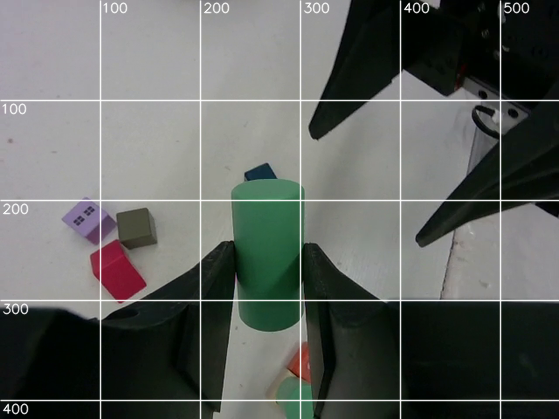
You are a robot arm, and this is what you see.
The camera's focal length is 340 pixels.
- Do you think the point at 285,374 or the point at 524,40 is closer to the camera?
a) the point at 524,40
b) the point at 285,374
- a)
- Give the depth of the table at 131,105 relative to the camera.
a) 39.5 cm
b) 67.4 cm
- a)
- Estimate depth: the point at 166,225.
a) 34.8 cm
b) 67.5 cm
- a)
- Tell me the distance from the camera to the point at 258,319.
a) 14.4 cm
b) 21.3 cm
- a)
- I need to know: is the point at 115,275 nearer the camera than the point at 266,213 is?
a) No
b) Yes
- a)
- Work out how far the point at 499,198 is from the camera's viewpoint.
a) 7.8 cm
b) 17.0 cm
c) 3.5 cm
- b)
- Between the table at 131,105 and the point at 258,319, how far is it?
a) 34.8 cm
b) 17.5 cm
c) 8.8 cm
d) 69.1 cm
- a)
